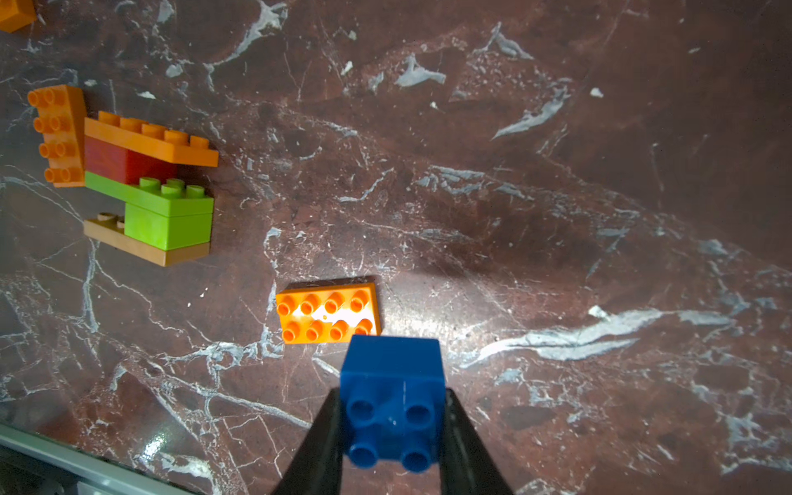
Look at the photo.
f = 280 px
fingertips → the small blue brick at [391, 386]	0.017 m
